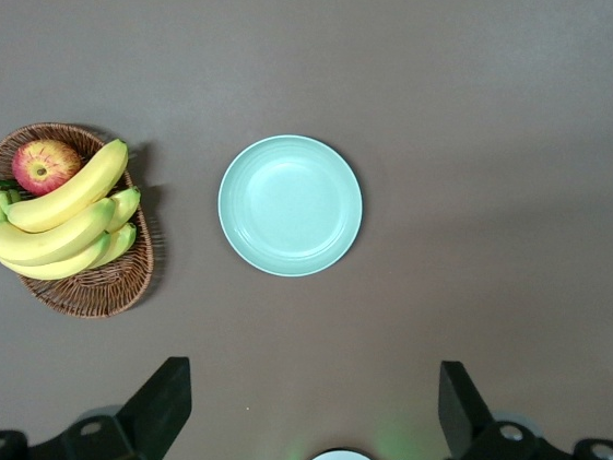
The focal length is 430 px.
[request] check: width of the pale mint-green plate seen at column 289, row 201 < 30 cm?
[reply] yes
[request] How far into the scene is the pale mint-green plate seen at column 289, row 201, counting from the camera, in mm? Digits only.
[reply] 600
